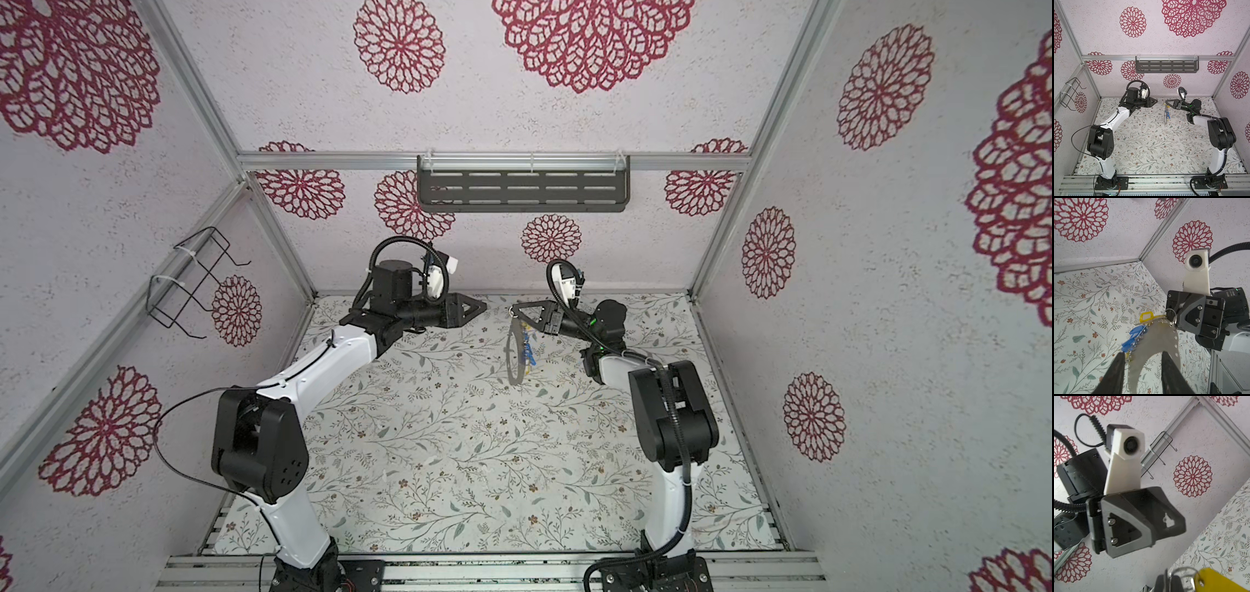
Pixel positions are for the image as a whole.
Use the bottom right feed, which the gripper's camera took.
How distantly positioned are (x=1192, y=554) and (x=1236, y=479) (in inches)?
13.99

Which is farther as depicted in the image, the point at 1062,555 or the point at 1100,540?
the point at 1062,555

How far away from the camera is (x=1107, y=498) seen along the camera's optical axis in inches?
7.78

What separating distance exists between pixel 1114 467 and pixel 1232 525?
1.597 feet

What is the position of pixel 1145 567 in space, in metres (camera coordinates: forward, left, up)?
(0.825, 0.022, -0.312)

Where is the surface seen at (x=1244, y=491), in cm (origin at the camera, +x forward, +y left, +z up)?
(63.1, -35.4, 0.8)

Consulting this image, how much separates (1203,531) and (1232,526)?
153mm

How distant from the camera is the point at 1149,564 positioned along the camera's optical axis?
822 mm

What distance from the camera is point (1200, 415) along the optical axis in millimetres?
700

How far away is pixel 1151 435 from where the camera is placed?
0.723m

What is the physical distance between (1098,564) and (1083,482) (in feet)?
2.147

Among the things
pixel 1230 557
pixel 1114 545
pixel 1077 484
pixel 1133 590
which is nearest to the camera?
pixel 1114 545

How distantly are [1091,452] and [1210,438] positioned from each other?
22.61 inches

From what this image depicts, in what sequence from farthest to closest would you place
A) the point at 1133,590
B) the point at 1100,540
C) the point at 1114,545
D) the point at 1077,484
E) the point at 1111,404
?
the point at 1133,590 > the point at 1111,404 > the point at 1077,484 > the point at 1100,540 > the point at 1114,545

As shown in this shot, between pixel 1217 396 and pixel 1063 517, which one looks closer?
pixel 1063 517

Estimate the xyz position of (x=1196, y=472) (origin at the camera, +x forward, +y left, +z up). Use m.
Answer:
(0.743, -0.199, 0.088)

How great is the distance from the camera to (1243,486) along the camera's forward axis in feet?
2.174

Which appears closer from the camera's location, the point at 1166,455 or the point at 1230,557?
the point at 1230,557

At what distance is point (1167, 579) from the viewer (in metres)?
0.089

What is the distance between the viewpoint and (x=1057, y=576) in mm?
850

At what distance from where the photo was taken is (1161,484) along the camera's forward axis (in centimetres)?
75.9

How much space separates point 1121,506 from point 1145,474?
0.577 metres

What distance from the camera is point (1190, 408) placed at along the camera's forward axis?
2.214 feet
